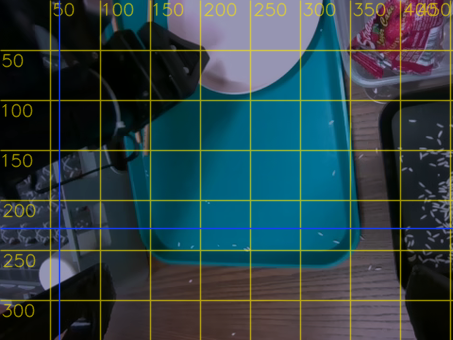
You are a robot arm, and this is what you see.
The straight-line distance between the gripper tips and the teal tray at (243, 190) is 28.1 centimetres.
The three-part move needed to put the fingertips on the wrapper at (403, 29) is 10.3 centimetres to the right, 7.1 centimetres up and 16.9 centimetres forward.
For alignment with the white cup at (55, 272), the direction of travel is left.
